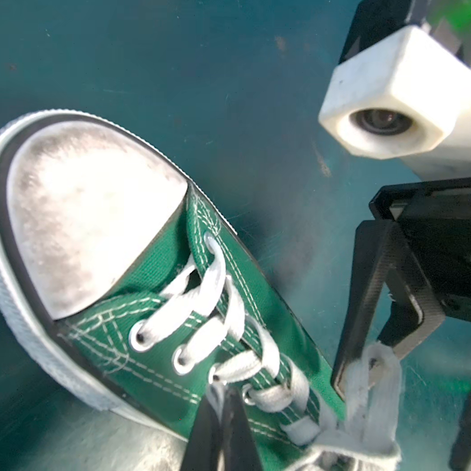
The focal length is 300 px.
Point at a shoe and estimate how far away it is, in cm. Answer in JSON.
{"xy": [136, 298], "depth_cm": 9.5}
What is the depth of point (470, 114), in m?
0.08
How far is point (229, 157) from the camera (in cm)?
19.0
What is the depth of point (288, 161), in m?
0.23
